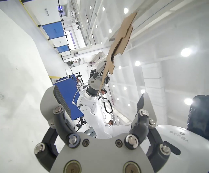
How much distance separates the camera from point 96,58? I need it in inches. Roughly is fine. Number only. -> 302
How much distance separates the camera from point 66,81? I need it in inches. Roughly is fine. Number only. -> 42
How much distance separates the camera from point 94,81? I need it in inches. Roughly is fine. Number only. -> 12
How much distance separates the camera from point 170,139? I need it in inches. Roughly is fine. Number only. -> 12
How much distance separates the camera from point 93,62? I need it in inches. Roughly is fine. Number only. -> 300
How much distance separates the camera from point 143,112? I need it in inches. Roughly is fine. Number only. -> 3
